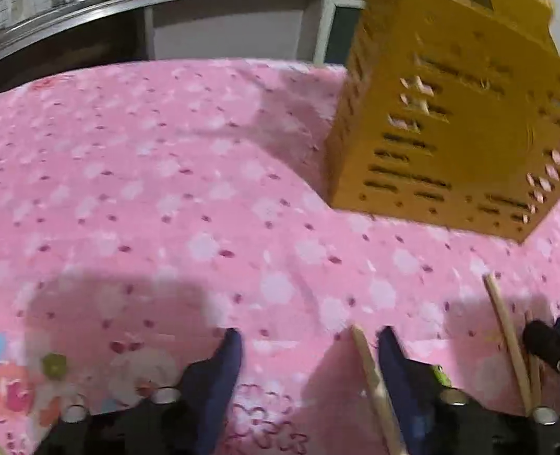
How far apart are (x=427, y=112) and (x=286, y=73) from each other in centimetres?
19.2

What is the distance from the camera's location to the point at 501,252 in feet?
0.579

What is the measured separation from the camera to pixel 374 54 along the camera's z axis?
12.4 centimetres

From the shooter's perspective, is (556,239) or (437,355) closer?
(437,355)

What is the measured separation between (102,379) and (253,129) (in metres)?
0.182

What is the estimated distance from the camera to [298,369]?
0.123 meters

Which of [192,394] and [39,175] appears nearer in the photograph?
[192,394]

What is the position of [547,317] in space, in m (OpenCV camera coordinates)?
(0.169, 0.054, 0.147)

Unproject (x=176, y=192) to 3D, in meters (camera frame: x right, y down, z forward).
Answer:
(-0.059, -0.020, 0.176)

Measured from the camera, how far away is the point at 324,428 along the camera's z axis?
0.353 ft

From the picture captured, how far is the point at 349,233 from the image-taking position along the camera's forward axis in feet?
0.563

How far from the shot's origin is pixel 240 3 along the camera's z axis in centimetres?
81.9

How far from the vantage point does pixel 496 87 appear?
0.370ft

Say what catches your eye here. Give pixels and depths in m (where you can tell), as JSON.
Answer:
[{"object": "kitchen counter", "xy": [99, 11]}, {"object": "yellow slotted utensil holder", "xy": [455, 132], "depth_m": 0.135}, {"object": "tablecloth", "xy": [126, 183], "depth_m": 0.178}]

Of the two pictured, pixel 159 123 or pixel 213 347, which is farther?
pixel 159 123

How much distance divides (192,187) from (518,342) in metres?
0.206

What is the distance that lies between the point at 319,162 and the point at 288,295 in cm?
9.9

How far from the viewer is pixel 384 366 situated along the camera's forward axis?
0.102 metres
